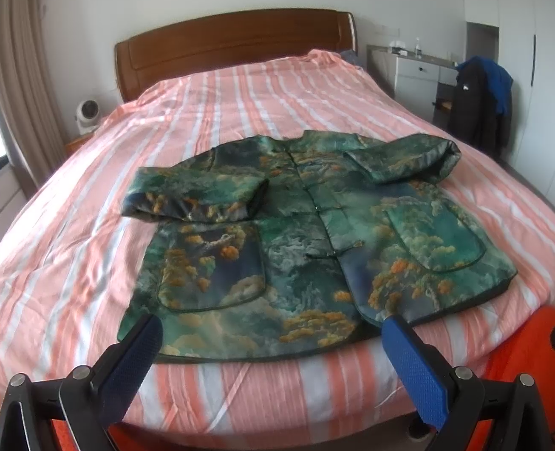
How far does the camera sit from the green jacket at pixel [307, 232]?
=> About 335 millimetres.
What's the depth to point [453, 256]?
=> About 278 millimetres.
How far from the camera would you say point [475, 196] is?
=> About 412 millimetres.
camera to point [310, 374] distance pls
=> About 223 millimetres.
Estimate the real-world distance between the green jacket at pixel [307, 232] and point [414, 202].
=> About 176 millimetres.
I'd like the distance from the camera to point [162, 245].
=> About 337 millimetres.
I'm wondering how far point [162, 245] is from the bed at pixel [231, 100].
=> About 1010 millimetres.
